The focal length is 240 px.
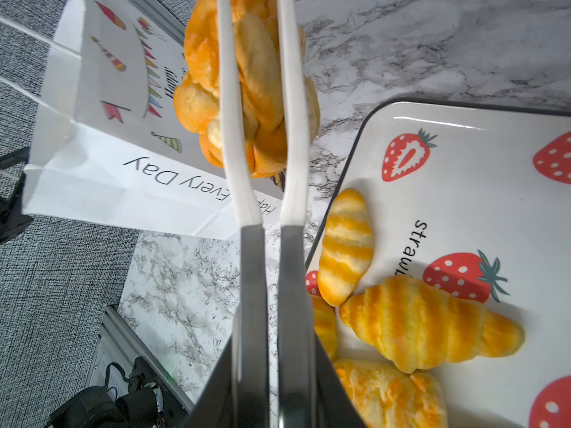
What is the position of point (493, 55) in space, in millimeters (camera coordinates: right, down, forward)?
(224, -161, 262)

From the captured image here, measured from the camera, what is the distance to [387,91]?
319 millimetres

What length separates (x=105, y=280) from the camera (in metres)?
0.637

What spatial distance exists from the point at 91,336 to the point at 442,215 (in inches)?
33.10

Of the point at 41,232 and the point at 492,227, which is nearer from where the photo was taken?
the point at 492,227

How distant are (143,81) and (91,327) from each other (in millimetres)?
692

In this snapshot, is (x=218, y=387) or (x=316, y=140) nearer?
(x=218, y=387)

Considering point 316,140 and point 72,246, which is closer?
point 316,140

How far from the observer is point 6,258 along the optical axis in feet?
1.574

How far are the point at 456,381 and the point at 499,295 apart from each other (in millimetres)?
86

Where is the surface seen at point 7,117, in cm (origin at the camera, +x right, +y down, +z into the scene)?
(-54.9, -18.0, 44.4)

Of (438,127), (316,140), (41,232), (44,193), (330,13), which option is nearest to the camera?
(44,193)

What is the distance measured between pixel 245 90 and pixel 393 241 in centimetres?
24.8

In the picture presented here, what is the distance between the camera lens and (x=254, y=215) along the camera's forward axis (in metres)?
0.077

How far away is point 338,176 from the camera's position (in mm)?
338

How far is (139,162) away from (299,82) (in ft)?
0.527

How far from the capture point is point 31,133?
47.5 cm

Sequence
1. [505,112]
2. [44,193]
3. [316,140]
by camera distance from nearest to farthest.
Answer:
[44,193], [505,112], [316,140]

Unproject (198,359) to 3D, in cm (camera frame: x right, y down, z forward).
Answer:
(-15.5, 24.0, 42.6)

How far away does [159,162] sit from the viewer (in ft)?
0.634

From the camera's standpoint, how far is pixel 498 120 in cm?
24.3

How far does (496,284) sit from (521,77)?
195 mm

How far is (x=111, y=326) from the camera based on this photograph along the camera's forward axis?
615 mm
